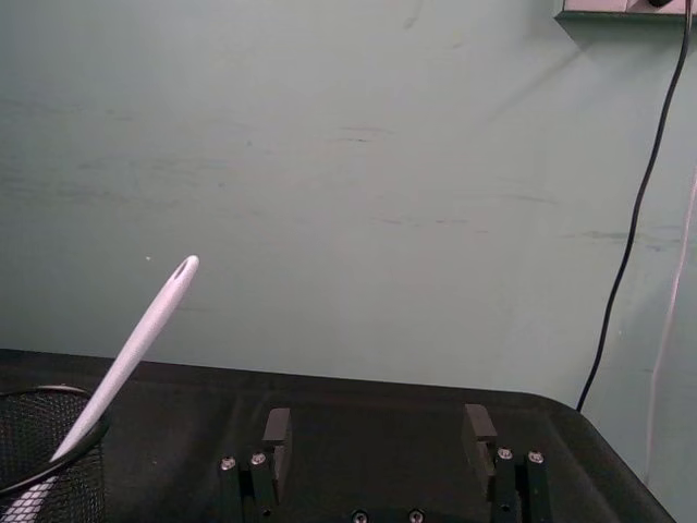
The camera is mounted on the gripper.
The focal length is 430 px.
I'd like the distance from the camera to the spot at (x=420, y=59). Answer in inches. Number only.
27
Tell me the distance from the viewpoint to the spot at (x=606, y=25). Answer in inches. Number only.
26
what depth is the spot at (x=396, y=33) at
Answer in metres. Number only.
0.67
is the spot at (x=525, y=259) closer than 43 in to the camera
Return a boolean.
true
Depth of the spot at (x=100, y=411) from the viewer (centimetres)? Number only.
22
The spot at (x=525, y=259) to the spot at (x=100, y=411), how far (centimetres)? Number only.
70
